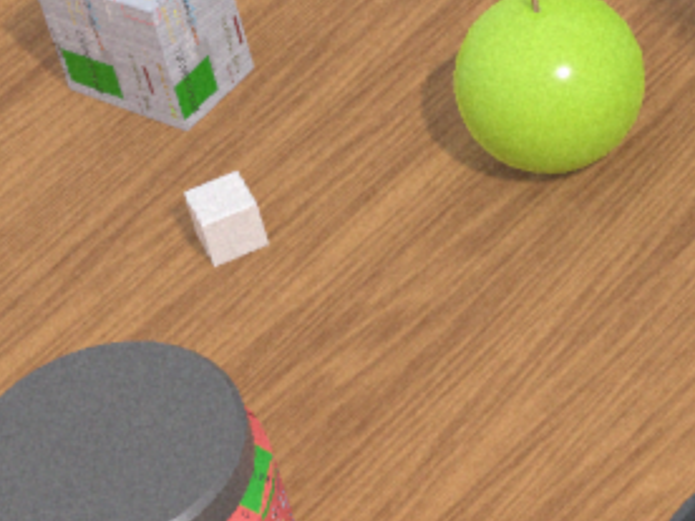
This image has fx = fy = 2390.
Which is farther from the spot the photo was taken from, point (16, 184) or point (545, 386)? Format: JSON Answer: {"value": "point (16, 184)"}
Work out how far the block at pixel (225, 217) is from the camera's viewpoint. Answer in centimeters. Format: JSON Answer: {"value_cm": 88.3}
In this photo, does point (81, 381) lie less than 30 centimeters from the point the shot was taken from? Format: JSON Answer: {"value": false}
how far away is point (635, 454) from the camera in this shot
Answer in centimeters. Format: JSON Answer: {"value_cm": 78.8}
I'd like the distance from the camera to point (99, 494). Answer in centimeters. Format: JSON Answer: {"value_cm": 63.6}
Please compare point (240, 41) and point (139, 421) and say which is nearer to the camera. Format: JSON Answer: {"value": "point (139, 421)"}
